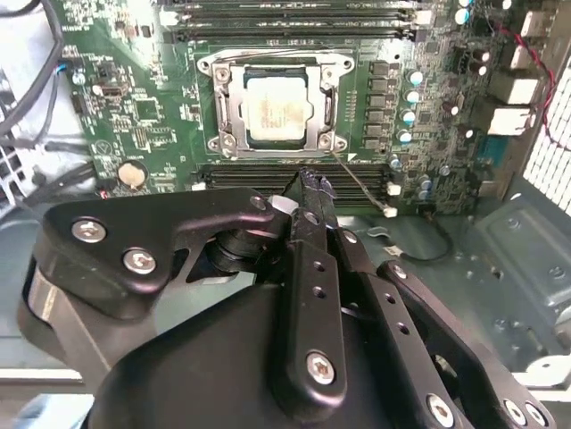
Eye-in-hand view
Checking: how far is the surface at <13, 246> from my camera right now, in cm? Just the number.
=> 26.9
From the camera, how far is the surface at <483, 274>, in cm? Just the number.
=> 22.7
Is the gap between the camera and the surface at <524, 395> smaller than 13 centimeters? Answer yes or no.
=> yes
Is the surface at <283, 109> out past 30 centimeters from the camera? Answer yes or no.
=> no
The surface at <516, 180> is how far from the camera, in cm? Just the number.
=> 23.8
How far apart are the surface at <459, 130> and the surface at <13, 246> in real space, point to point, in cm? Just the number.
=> 34.5
